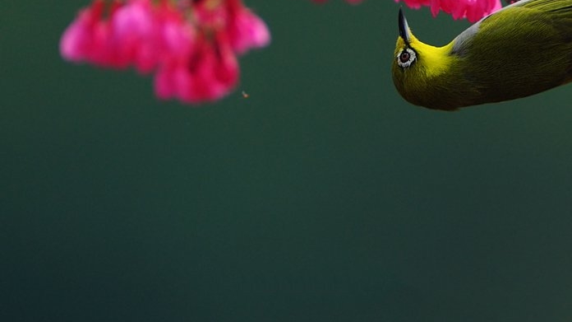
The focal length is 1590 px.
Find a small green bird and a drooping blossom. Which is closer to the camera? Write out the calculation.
Small green bird: pixel (539, 40), depth ≈ 50.0 cm
Drooping blossom: pixel (168, 35), depth ≈ 65.2 cm
Comparison: 50.0 < 65.2
Closer to the camera: small green bird
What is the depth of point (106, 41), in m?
0.663
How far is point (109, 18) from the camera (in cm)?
66.8
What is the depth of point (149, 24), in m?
0.654
